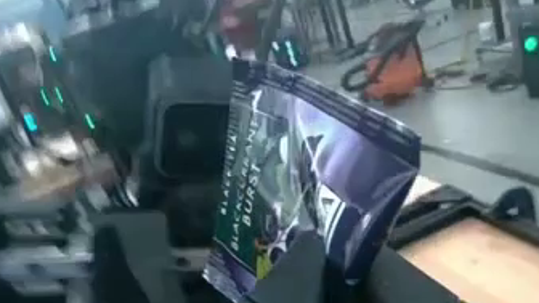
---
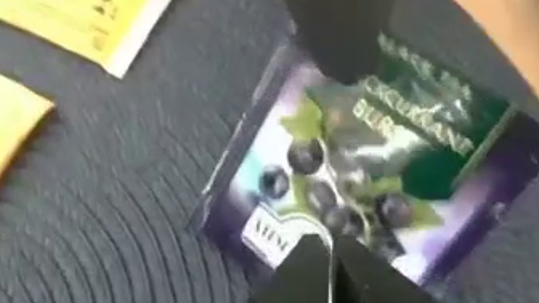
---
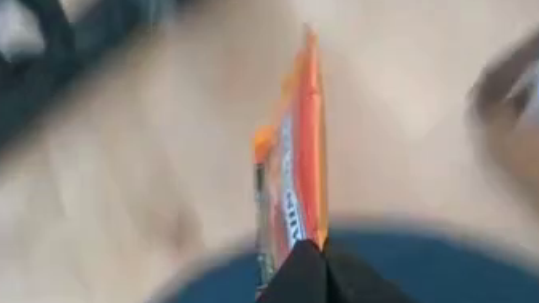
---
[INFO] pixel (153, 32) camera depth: 450 mm
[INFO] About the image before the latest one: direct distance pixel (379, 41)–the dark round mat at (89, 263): 99 mm
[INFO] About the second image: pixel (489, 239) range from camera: 151 mm
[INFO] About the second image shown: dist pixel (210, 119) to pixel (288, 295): 96 mm
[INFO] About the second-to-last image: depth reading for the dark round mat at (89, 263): 146 mm
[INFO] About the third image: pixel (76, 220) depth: 400 mm
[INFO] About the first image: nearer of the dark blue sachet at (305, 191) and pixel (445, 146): The dark blue sachet at (305, 191)
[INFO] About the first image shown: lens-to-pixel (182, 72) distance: 246 mm
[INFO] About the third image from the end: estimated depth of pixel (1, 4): 3383 mm
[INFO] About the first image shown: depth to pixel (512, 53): 4350 mm
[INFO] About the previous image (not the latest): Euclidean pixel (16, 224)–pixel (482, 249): 136 mm
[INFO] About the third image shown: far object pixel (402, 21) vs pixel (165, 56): Pixel (165, 56)
